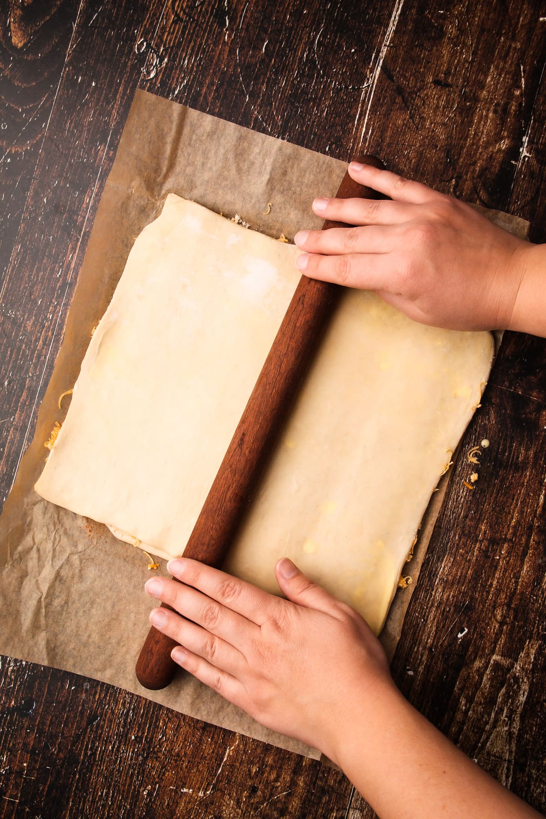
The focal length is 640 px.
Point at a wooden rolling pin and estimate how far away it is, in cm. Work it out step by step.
Pixel: (255, 435)
Edge pixels: (148, 685), (373, 156)
Apparent size = √((373 - 148)² + (685 - 156)²) = 575 px
Physical size ≈ 37.2 cm
Distance from the camera = focal length · physical size / apparent size = 640 · 37.2 / 575 = 41.4 cm
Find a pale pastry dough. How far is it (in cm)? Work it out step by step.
Pixel: (209, 384)
Edge pixels: (88, 351), (438, 476)
Apparent size = √((438 - 88)² + (476 - 351)²) = 372 px
Physical size ≈ 25.5 cm
Distance from the camera = focal length · physical size / apparent size = 640 · 25.5 / 372 = 43.9 cm
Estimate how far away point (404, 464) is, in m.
0.438
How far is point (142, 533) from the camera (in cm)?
43.6
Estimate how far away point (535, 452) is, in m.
0.450
